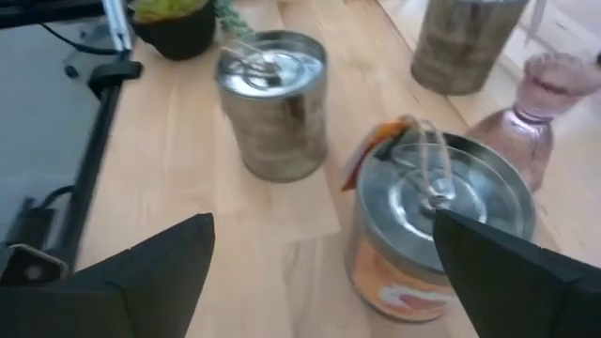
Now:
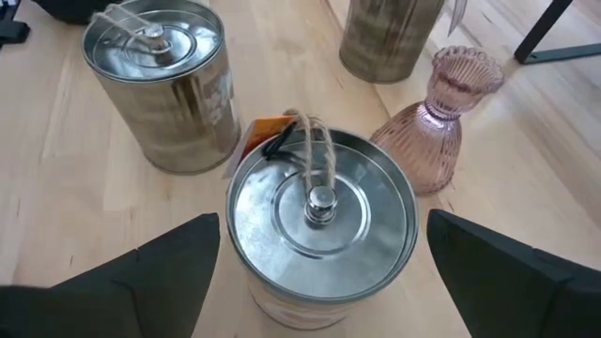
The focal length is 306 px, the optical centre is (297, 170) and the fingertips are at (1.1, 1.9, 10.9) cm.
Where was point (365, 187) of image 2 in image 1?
[474, 183]
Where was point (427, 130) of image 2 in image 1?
[516, 135]
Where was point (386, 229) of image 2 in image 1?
[500, 220]
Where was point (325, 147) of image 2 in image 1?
[438, 148]
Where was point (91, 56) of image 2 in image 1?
[219, 80]
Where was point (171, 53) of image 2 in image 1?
[281, 76]
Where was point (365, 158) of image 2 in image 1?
[472, 158]
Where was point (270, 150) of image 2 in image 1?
[385, 152]
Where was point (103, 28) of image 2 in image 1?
[226, 59]
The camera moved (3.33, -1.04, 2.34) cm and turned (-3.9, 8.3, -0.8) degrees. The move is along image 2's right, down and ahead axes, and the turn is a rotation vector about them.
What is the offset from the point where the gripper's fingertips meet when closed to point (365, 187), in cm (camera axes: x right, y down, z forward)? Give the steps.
In image 1: (474, 183)
Lens distortion: small
Without the rotation = (474, 183) rotated by (3.9, -8.3, 0.8) degrees = (419, 164)
Shift in x = 419 - 365 = 54 px
Pixels from centre = 419 - 297 = 122 px
Depth = (focal length × move right - pixels from centre × move ahead) / shift = (306 × 3.33 - 122 × 2.34) / 54 = (1018.98 - 285.48) / 54 = 733.5 / 54 = 13.6 cm
Right of the camera = (x - centre x) × depth / focal length = (365 - 297) × 13.6 / 306 = 3.0 cm
Down from the camera = (y - centre y) × depth / focal length = (187 - 170) × 13.6 / 306 = 0.8 cm
From the fingertips = (right, down, depth) - fingertips = (3.0, 0.8, 13.6) - (1.1, 1.9, 10.9) = (1.9, -1.1, 2.7) cm
Between the fingers? no
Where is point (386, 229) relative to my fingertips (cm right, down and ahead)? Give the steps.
In image 1: (500, 220)
Lens distortion: small
Without the rotation = (500, 220) rotated by (3.9, -8.3, 0.8) degrees = (440, 198)
Shift in x = 440 - 386 = 54 px
Pixels from centre = 440 - 297 = 143 px
Depth = (focal length × move right - pixels from centre × move ahead) / shift = (306 × 3.33 - 143 × 2.34) / 54 = (1018.98 - 334.62) / 54 = 684.36 / 54 = 12.7 cm
Right of the camera = (x - centre x) × depth / focal length = (386 - 297) × 12.7 / 306 = 3.7 cm
Down from the camera = (y - centre y) × depth / focal length = (229 - 170) × 12.7 / 306 = 2.4 cm
From the fingertips = (right, down, depth) - fingertips = (3.7, 2.4, 12.7) - (1.1, 1.9, 10.9) = (2.6, 0.5, 1.8) cm
Between the fingers? maybe
